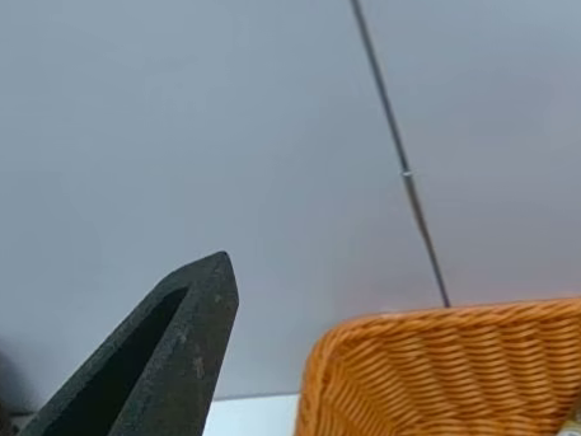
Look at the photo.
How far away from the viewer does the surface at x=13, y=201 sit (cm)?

48.5 centimetres

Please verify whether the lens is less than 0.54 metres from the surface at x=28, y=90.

yes

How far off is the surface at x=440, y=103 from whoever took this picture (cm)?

39.3 centimetres

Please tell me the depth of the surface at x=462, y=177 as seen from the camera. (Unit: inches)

16.7 inches

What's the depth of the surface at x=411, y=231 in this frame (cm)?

45.9 centimetres

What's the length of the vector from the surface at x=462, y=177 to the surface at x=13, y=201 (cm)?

24.0 centimetres

